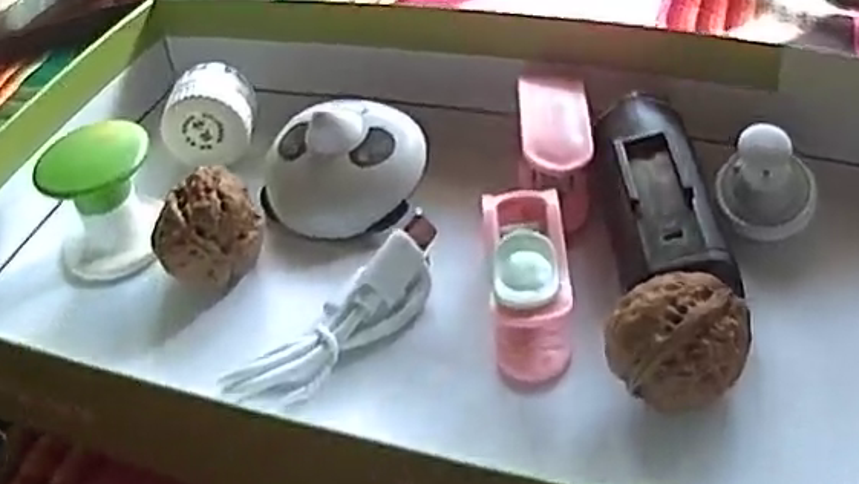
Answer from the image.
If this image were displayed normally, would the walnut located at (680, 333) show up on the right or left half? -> right
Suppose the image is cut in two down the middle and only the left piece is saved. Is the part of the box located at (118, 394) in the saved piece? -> yes
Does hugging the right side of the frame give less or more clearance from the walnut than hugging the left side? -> less
